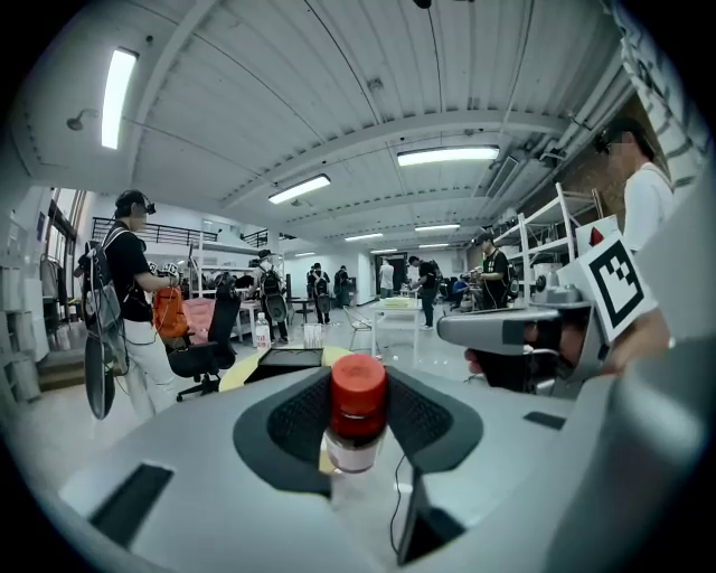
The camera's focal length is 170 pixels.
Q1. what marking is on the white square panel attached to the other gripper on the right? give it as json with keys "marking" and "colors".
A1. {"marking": "square fiducial marker", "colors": ["black", "white"]}

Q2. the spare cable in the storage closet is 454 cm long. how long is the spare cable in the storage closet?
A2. 454 cm

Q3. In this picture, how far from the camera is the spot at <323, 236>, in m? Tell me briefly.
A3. The spot at <323, 236> is at a depth of 5.1 meters.

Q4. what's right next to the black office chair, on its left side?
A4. a person in a black t-shirt and white pants

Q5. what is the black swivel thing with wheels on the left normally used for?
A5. sitting on

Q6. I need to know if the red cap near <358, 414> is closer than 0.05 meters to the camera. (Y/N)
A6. N.

